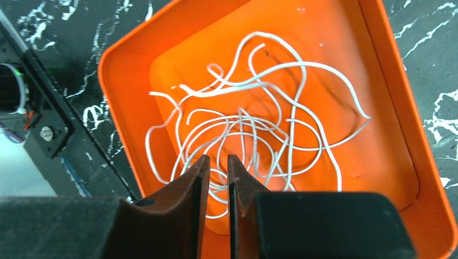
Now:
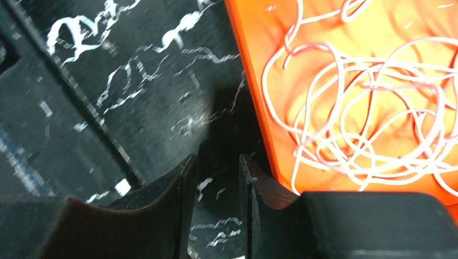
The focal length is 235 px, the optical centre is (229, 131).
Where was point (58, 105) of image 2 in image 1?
[93, 154]
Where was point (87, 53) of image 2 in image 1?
[100, 124]
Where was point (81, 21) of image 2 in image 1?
[95, 108]
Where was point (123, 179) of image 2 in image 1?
[129, 196]
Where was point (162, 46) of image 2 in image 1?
hidden
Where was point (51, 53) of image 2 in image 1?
[85, 126]
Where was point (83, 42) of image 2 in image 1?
[97, 119]
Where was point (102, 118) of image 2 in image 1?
[112, 161]
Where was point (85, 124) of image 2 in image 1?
[106, 164]
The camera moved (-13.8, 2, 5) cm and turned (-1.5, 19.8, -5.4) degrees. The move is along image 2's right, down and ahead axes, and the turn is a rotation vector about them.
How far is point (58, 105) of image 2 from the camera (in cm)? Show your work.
Match in image 1: (93, 154)
Lens distortion: small
With the camera's turn undone = (93, 154) rotated by (1.5, -19.8, 5.4) degrees = (-51, 133)
Parallax in x = -51 − 58 = -109 px
Pixels from centre = -51 − 229 = -280 px
Depth = (focal length × move right − pixels from centre × move ahead) ÷ parallax = (235 × (-13.8) − (-280) × 5) ÷ (-109) = (-3243 − (-1400)) ÷ (-109) = -1843 ÷ (-109) = 16.9 cm
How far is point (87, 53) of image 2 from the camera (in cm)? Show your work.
Match in image 1: (100, 124)
Lens distortion: small
With the camera's turn undone = (100, 124) rotated by (1.5, -19.8, 5.4) degrees = (-35, 94)
Parallax in x = -35 − 87 = -122 px
Pixels from centre = -35 − 229 = -264 px
Depth = (focal length × move right − pixels from centre × move ahead) ÷ parallax = (235 × (-13.8) − (-264) × 5) ÷ (-122) = (-3243 − (-1320)) ÷ (-122) = -1923 ÷ (-122) = 15.8 cm
